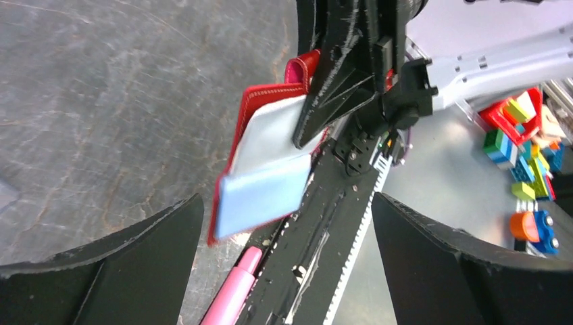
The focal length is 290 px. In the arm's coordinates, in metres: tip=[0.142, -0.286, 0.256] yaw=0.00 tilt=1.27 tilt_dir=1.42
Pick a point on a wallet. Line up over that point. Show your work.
Wallet: pixel (267, 179)
Spot straight below the gripper: (233, 227)
Gap right in the picture ~ 0.020 m
Gap up in the picture ~ 0.036 m
Picture right, in the arm's axes = (cos(yaw), sin(yaw)) = (cos(0.00), sin(0.00)) = (1.000, 0.000)
Picture up, in the arm's axes = (-sin(yaw), cos(yaw)) = (0.000, 1.000)
Move = gap right * picture right + gap up * picture up = 0.020 * (1.000, 0.000) + 0.036 * (0.000, 1.000) = (0.020, 0.036) m
Target = tip + move = (0.142, -0.286) + (0.020, 0.036) = (0.162, -0.250) m
Distance to move = sqrt(0.020**2 + 0.036**2) = 0.041 m
Lined up to begin with (within 0.02 m)? 0.041 >= 0.02, so no
